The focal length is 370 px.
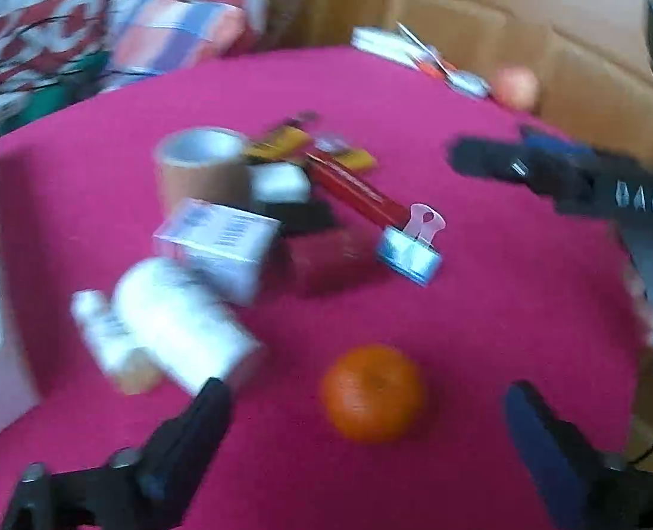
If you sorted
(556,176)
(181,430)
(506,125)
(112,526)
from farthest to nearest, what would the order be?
(506,125)
(556,176)
(181,430)
(112,526)

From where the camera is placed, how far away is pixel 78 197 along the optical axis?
222mm

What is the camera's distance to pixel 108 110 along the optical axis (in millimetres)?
326

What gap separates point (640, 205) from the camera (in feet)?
0.29

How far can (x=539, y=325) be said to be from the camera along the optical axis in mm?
201

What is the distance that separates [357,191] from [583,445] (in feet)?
0.66

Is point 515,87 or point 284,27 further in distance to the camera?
point 284,27

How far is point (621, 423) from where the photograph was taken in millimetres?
154

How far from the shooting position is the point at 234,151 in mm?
202

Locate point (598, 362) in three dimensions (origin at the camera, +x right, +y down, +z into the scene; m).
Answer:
(0.177, 0.062, 0.185)

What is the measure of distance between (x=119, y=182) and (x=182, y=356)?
175 mm

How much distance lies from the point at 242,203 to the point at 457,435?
0.560 ft

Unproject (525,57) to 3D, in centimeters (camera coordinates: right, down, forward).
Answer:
(32.7, -36.7, 48.9)

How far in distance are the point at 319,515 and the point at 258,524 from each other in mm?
24

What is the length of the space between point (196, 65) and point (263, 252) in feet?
1.38

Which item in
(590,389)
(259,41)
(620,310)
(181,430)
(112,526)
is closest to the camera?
(112,526)

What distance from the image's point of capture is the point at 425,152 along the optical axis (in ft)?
1.09

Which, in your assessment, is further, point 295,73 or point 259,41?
point 259,41

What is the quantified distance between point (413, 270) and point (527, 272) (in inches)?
3.76

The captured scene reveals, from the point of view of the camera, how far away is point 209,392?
98 millimetres

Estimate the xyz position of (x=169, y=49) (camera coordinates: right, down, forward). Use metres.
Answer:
(-0.246, -0.330, 0.454)

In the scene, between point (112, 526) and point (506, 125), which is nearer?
point (112, 526)

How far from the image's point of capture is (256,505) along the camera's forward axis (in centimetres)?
11.6
